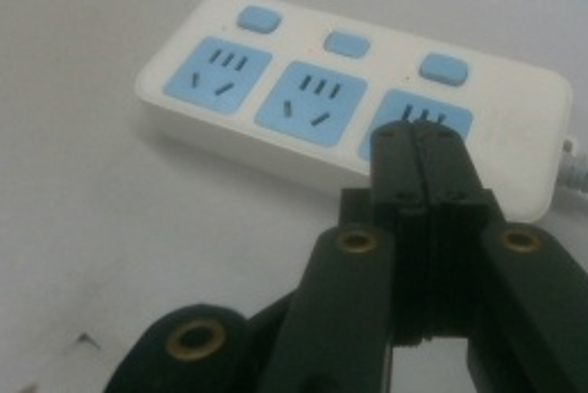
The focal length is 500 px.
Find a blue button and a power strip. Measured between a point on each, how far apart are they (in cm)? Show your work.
Blue button: pixel (443, 69), depth ≈ 19.5 cm
Power strip: pixel (273, 85), depth ≈ 19.5 cm
Offset across the image ≈ 6.7 cm
Depth offset = 19.5 − 19.5 = 0.0 cm
Total distance = √(offset across the image² + depth offset²) = √(6.7² + 0.0²) = 6.7 cm
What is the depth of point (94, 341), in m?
0.17
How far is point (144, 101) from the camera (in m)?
0.20
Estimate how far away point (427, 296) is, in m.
0.08
